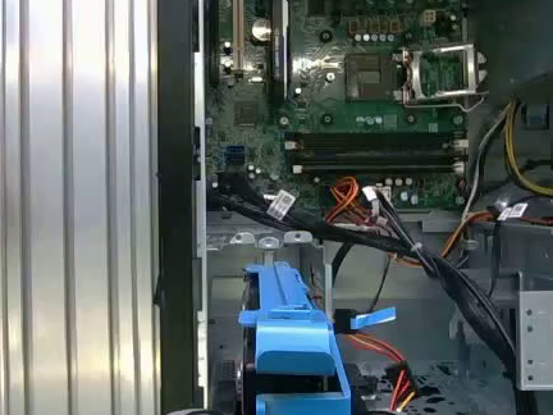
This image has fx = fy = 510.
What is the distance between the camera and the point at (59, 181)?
45.6 cm.
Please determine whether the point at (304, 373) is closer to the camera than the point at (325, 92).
Yes.
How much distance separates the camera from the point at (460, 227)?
44.4 cm.
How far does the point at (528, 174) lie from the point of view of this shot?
47.6 cm.
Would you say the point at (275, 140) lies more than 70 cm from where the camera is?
No.
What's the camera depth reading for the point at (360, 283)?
47.5 cm.
